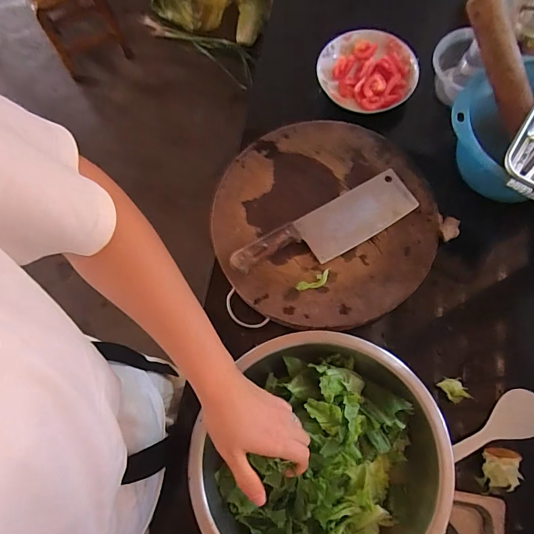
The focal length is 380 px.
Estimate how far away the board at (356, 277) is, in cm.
59.5
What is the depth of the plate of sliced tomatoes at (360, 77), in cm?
68.8
